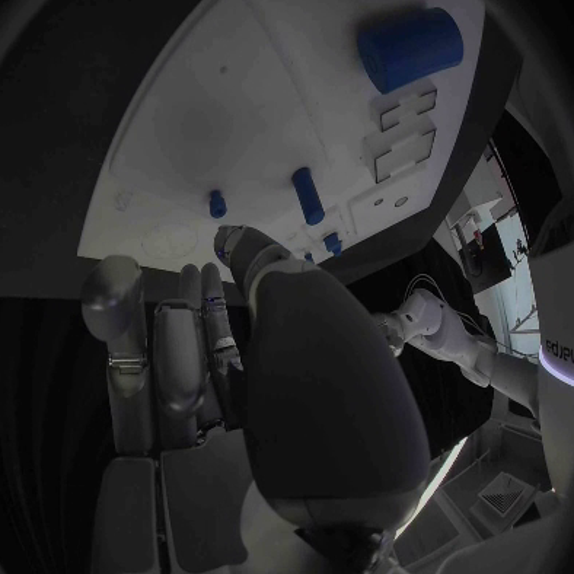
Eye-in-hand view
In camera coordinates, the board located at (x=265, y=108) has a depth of 9.7cm.
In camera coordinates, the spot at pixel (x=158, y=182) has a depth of 10.4cm.
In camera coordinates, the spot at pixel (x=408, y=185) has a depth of 23.4cm.
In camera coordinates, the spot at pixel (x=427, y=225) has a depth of 43.9cm.
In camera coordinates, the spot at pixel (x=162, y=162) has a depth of 9.4cm.
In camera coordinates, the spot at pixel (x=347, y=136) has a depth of 15.0cm.
